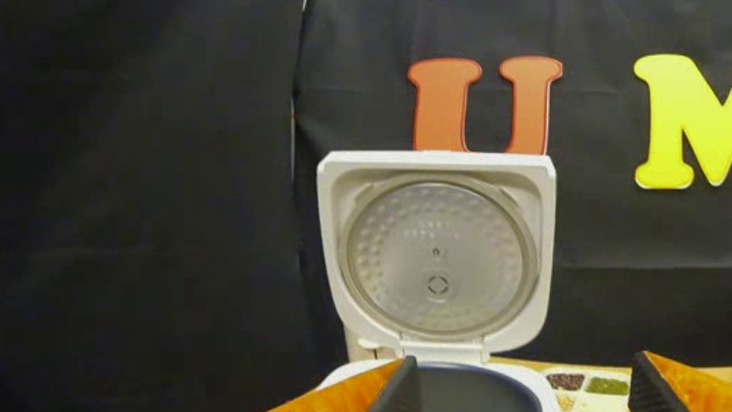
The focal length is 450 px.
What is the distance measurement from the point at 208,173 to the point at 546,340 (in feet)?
2.489

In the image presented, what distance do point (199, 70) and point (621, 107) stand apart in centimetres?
83.8

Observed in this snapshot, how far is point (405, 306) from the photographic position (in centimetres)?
45.5

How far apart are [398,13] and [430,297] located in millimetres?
764

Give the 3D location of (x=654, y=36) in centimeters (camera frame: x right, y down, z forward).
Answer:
(53.7, -38.1, 66.5)

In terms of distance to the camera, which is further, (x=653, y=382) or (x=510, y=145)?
(x=510, y=145)

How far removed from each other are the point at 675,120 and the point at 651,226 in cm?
23.9

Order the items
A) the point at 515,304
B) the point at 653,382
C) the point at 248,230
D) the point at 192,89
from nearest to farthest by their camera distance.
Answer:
the point at 653,382 → the point at 515,304 → the point at 192,89 → the point at 248,230

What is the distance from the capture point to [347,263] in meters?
0.457

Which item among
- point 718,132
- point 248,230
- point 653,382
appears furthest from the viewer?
point 248,230

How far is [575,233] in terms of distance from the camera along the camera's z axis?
759 mm

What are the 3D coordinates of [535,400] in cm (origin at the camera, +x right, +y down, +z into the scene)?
(13.1, 19.9, 33.8)

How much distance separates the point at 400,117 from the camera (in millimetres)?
921

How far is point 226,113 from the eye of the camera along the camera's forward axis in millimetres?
868

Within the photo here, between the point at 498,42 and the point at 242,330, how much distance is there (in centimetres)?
87.3

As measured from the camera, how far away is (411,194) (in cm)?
42.3

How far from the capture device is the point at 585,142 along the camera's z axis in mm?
751

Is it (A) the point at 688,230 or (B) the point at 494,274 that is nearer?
(B) the point at 494,274

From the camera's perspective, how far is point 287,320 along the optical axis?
38.44 inches

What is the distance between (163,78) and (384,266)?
0.628 meters

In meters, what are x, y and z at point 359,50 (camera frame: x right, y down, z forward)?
(-0.033, -0.386, 0.947)

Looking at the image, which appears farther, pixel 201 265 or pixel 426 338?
pixel 201 265

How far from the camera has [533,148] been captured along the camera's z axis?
0.803m
